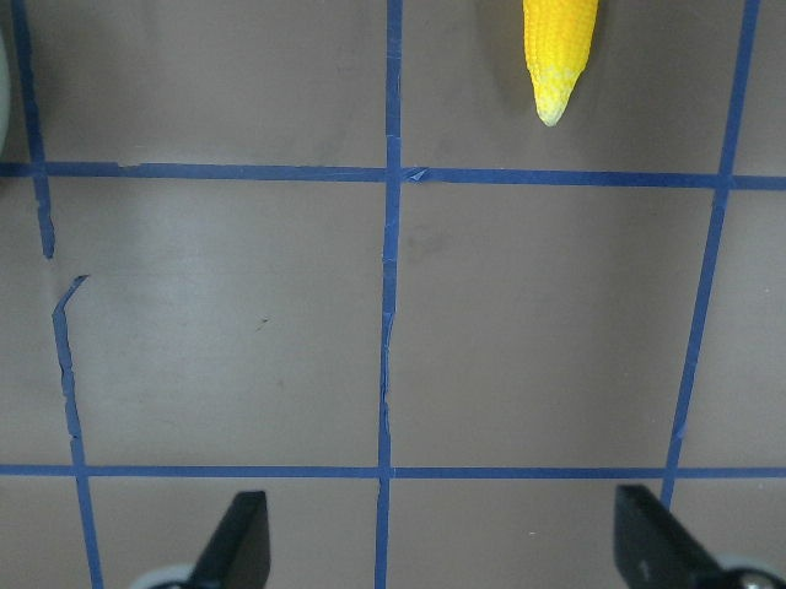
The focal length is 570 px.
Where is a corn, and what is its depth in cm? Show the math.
Pixel: (558, 25)
Edges: (527, 63), (586, 63)
Size in the image = 586 − 527 = 59 px
True size ≈ 3.5 cm
Distance from the camera = focal length × true size / size in the image = 570 × 3.5 / 59 = 33.8 cm
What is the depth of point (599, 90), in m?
0.384
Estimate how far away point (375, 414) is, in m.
0.445
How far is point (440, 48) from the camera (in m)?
0.374
